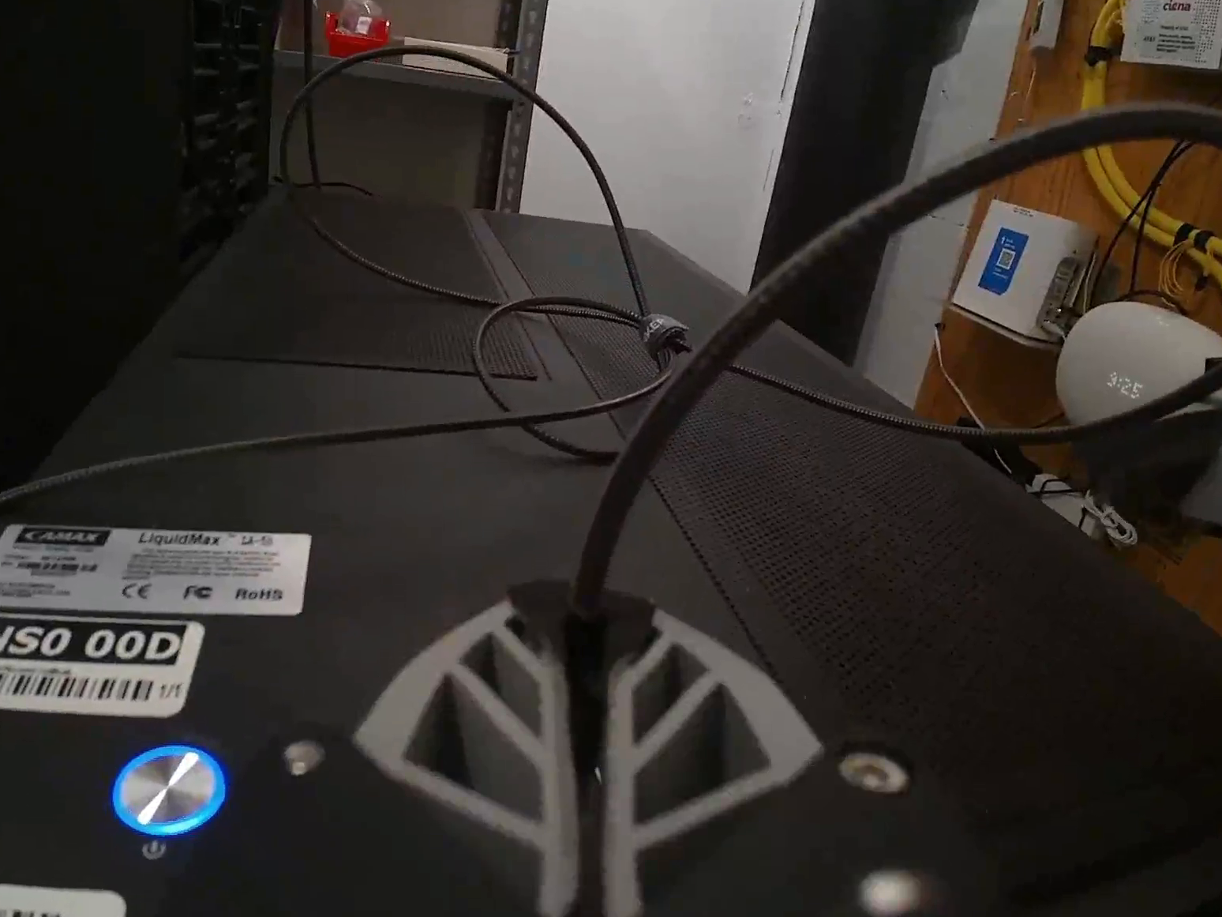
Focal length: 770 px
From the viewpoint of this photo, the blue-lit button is one hundred thirteen millimetres away.
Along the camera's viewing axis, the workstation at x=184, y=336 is two hundred eighty-four millimetres out.
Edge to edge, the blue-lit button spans eighteen millimetres.
